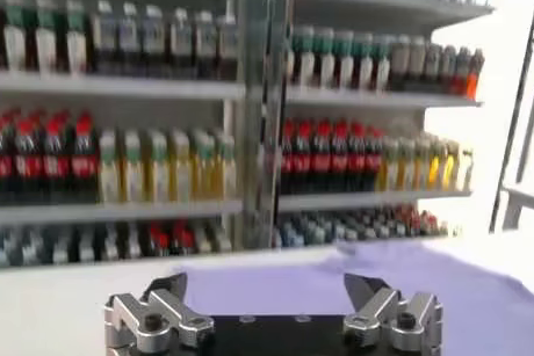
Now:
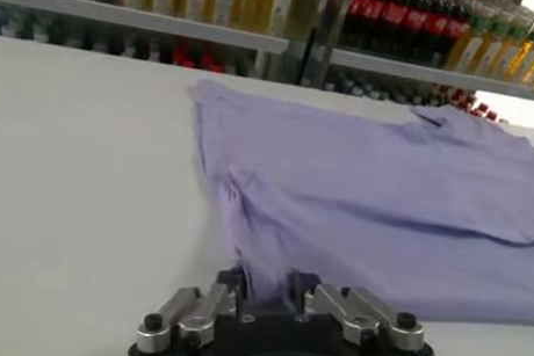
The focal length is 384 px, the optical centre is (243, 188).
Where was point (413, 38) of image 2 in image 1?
[343, 176]
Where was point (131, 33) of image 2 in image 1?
[112, 221]
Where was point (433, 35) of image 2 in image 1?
[357, 171]
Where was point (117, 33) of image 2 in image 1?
[100, 222]
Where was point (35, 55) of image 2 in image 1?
[45, 279]
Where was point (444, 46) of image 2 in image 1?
[369, 177]
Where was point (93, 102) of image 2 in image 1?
[91, 309]
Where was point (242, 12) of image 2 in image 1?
[200, 188]
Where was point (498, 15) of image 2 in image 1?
[403, 144]
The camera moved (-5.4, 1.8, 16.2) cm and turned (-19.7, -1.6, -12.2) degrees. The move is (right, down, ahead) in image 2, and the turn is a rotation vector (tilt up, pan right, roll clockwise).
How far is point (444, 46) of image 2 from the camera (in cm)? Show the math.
In image 1: (369, 177)
Lens distortion: small
With the camera's turn undone = (369, 177) rotated by (19.7, 1.6, 12.2) degrees = (403, 70)
Disparity in x = 403 - 444 = -41 px
Pixels from centre = 403 - 243 = 160 px
Depth = (focal length * move right - pixels from centre * move ahead) / disparity = (384 * (-5.4) - 160 * 16.2) / (-41) = (-2073.6 - 2592) / (-41) = -4665.6 / (-41) = 113.8 cm
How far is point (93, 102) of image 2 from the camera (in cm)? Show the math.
In image 1: (91, 309)
Lens distortion: small
With the camera's turn undone = (91, 309) rotated by (19.7, 1.6, 12.2) degrees = (101, 142)
Disparity in y = 142 - 102 = 40 px
Pixels from centre = 142 - 188 = -46 px
Depth = (focal length * move down - pixels from centre * move ahead) / disparity = (384 * 1.8 - (-46) * 16.2) / 40 = (691.2 - (-745.2)) / 40 = 1436.4 / 40 = 35.9 cm
